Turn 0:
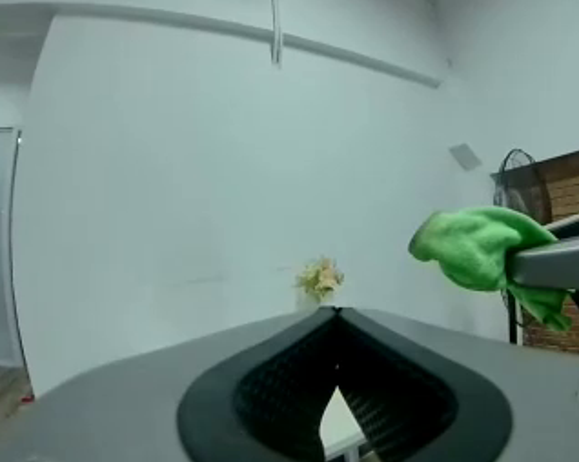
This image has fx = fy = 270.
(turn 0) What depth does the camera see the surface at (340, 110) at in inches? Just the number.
51.7
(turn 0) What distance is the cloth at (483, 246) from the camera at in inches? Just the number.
5.8
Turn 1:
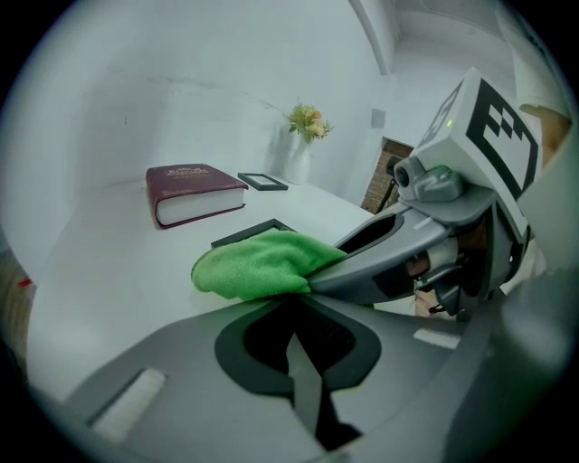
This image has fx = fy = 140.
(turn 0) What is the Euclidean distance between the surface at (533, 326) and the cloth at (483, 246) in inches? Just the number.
84.1
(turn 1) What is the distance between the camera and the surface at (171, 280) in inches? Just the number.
4.1
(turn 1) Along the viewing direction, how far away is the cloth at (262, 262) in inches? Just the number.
3.5
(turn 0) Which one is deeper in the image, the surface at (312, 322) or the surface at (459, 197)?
surface at (459, 197)
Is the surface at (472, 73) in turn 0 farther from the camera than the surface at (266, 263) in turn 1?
yes
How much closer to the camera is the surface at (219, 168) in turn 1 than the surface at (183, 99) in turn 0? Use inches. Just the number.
23.5
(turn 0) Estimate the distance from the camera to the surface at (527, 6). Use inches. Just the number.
40.0
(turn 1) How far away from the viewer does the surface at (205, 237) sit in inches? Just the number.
6.6
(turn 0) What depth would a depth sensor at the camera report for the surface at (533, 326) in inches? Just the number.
57.4
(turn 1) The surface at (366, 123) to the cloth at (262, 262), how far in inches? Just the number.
67.9
